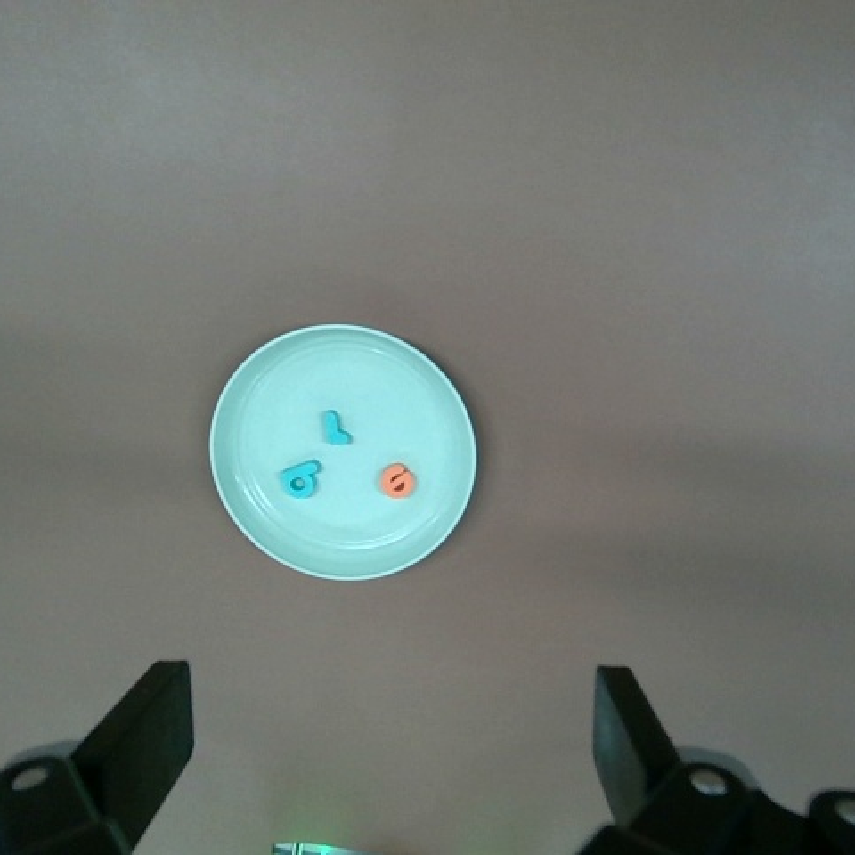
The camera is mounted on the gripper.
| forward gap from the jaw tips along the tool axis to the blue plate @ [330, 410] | 14.3 inches. |
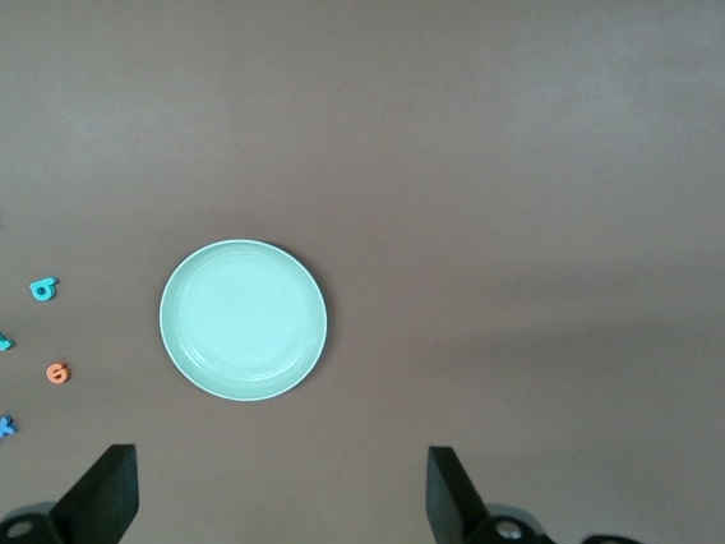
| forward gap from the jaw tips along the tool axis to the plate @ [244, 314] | 17.2 inches. |
